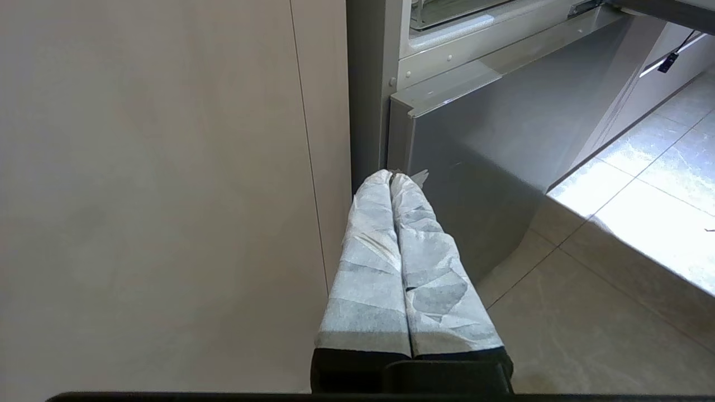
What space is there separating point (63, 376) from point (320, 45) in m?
0.496

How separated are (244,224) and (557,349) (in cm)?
99.7

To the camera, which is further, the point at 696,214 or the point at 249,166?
the point at 696,214

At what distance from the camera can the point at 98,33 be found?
268mm

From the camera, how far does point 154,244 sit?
0.408 m

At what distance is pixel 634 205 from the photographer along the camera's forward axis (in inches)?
56.10

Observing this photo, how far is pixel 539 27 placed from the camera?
61.9 cm

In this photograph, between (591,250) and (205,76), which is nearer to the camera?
(205,76)

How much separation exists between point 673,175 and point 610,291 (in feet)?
2.525

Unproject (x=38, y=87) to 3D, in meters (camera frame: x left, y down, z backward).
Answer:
(0.232, -0.085, -0.265)

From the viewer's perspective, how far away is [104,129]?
0.308m

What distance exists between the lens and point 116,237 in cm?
37.4

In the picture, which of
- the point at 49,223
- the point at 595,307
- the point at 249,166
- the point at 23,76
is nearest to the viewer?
the point at 23,76

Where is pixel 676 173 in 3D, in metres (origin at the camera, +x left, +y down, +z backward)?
(-1.370, -0.131, -1.547)

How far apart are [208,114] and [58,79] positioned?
116 mm

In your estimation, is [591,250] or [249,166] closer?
[249,166]

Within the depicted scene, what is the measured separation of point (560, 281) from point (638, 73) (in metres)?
0.796

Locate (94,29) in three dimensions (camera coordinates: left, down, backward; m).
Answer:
(0.192, -0.127, -0.265)

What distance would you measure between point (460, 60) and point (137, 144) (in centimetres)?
43.9

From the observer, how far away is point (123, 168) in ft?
1.105

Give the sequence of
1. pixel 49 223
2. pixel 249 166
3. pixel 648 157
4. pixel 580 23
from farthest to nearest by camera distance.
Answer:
pixel 648 157 → pixel 580 23 → pixel 249 166 → pixel 49 223

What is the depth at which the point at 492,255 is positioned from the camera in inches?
42.98

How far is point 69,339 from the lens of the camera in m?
0.412
